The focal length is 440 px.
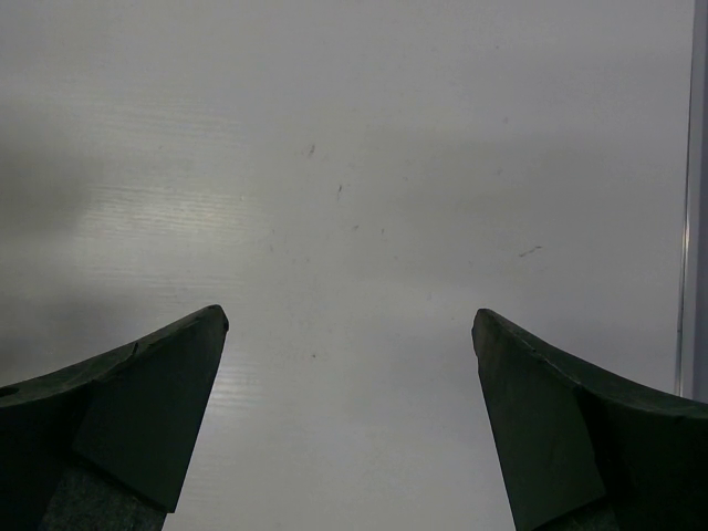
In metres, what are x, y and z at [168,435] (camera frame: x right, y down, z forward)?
(-0.050, 0.044, 0.110)

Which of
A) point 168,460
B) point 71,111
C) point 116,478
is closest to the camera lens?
point 116,478

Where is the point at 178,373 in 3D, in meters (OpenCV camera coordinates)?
(-0.049, 0.029, 0.115)

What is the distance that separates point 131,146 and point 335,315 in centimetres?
19.5

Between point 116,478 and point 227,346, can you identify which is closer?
point 116,478

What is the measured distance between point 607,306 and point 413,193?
0.174 metres

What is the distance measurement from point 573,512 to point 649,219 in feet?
1.067

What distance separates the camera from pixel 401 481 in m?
0.326

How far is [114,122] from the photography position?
316 mm

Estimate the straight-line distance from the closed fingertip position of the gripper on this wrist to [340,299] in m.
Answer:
0.175

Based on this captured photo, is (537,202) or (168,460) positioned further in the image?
(537,202)

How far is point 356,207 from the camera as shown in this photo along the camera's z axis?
0.324 meters

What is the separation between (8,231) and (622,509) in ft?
1.284

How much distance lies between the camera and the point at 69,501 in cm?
7.5

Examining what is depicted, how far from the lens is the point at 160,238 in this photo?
31.8 cm

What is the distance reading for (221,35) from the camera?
32.0cm

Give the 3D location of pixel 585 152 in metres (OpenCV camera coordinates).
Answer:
(0.171, -0.086, 0.332)

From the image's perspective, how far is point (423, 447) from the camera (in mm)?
326

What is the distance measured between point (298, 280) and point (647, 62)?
0.319m

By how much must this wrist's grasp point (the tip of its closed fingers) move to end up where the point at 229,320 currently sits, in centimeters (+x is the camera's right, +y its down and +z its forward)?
(-9.3, 2.4, 17.1)

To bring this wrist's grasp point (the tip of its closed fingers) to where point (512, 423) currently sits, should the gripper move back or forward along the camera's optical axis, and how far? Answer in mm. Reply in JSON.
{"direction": "back", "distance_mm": 39}

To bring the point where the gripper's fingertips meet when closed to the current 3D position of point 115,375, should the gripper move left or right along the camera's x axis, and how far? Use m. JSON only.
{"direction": "left", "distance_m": 0.045}

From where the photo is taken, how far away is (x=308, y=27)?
323 millimetres

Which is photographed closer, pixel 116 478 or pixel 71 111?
pixel 116 478

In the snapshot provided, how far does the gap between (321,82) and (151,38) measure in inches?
5.09

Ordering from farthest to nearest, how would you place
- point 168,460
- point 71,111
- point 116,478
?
1. point 71,111
2. point 168,460
3. point 116,478

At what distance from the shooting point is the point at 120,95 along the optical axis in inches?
12.45
